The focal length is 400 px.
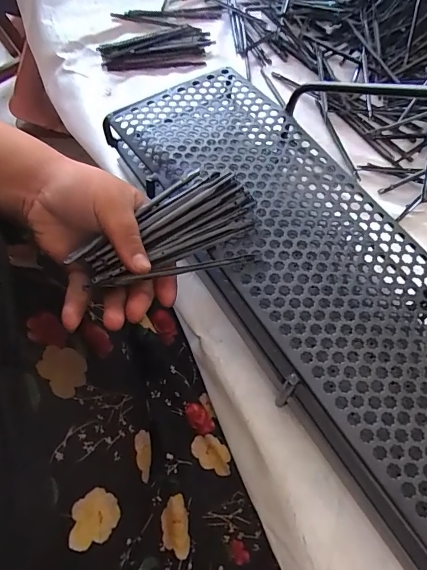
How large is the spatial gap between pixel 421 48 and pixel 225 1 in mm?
280

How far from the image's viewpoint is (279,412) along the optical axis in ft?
1.11

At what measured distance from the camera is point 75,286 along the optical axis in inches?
12.07

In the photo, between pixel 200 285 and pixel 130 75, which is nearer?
pixel 200 285

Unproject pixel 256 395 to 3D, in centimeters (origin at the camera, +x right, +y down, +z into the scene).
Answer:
(3.6, 9.2, 34.0)

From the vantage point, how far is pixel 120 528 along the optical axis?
0.30 metres

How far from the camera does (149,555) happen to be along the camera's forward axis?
34.0 centimetres

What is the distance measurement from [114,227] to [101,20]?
0.45m

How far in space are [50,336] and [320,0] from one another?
55.9 cm

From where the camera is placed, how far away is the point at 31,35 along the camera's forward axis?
60.1 centimetres

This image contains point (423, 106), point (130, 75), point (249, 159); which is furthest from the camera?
point (130, 75)

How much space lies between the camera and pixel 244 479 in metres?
0.35

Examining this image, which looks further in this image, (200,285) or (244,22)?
(244,22)

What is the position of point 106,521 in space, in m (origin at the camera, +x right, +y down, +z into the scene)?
(-0.075, 0.166, 0.292)

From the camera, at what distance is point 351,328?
0.29 metres

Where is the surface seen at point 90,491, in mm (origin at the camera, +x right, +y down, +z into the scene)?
(-85, 143, 289)

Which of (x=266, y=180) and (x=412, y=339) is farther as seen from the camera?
(x=266, y=180)

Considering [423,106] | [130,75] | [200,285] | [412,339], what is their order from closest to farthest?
1. [412,339]
2. [200,285]
3. [423,106]
4. [130,75]

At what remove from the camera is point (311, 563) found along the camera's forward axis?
0.30 metres

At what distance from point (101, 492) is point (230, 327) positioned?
164mm

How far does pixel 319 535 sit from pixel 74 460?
0.610 ft

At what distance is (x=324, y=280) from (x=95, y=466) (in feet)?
0.70

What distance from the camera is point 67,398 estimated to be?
30.2 centimetres
